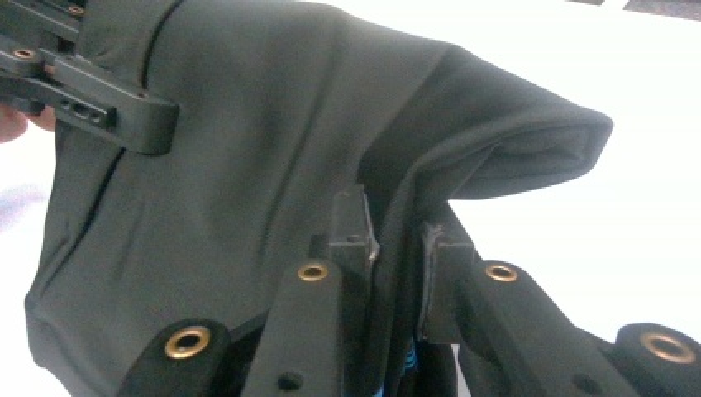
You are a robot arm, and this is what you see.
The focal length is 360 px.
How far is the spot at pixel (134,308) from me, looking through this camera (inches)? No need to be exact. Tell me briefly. It's 5 inches away.
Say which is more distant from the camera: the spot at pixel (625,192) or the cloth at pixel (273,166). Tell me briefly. The spot at pixel (625,192) is deeper.
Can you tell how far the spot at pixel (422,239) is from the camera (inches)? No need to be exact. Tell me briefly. Somewhere near 3 inches.
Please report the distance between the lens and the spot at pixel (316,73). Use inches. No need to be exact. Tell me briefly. Somewhere near 5 inches.
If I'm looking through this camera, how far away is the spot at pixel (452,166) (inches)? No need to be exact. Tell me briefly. Somewhere near 4 inches.
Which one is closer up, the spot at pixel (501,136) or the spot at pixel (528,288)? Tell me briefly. That would be the spot at pixel (528,288).
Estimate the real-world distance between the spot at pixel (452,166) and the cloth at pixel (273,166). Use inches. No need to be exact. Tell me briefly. Best guess: 2 inches.
